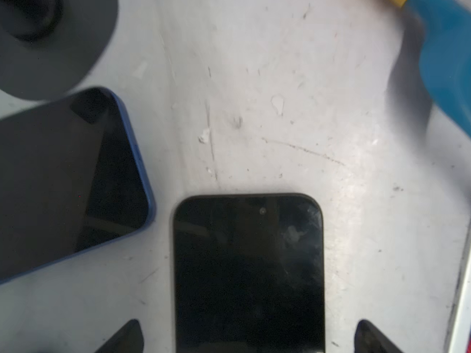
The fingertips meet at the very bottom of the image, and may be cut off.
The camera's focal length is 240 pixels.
what's the in-plane offset to the phone @ (x=250, y=341) from the tool tip's line
I need it in inches. right by 0.0 inches, down by 1.0 inches
Guess how far the phone @ (x=250, y=341) is from the lens. I need it in inches. 4.7 inches
